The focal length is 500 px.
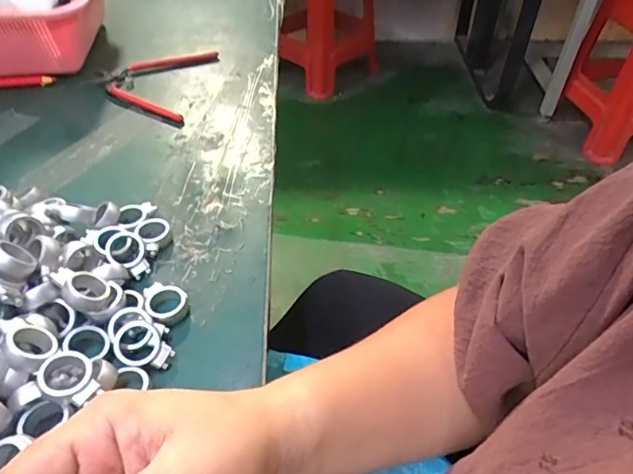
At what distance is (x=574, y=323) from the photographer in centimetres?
22.3

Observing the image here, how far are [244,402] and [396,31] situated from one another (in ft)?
6.983

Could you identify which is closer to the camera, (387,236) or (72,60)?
(72,60)

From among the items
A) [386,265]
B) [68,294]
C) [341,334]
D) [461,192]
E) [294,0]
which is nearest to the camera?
[68,294]

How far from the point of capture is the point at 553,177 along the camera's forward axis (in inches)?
65.06

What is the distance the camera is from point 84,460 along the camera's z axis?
18.1 centimetres

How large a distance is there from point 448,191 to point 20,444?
140.2cm

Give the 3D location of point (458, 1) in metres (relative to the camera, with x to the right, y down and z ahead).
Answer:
(0.509, -0.847, 1.780)

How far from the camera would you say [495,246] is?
32.1cm

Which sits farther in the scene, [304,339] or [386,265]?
[386,265]

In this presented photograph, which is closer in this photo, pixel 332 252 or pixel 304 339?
pixel 304 339

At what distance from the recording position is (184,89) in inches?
20.52

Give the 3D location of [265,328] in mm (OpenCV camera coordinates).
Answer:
(-32, 58, 313)

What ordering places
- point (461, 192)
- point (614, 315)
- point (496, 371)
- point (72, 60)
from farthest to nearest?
point (461, 192) > point (72, 60) > point (496, 371) > point (614, 315)

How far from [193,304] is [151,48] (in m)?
0.407

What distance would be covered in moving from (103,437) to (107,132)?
0.349m

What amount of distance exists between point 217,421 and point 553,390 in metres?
0.135

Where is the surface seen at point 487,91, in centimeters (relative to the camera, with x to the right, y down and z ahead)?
(68.3, -58.3, 197.9)

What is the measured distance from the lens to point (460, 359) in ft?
0.932

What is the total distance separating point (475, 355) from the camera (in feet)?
0.873

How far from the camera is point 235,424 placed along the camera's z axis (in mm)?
199

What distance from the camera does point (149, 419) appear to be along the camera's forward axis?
0.622ft

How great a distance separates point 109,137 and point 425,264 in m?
1.017
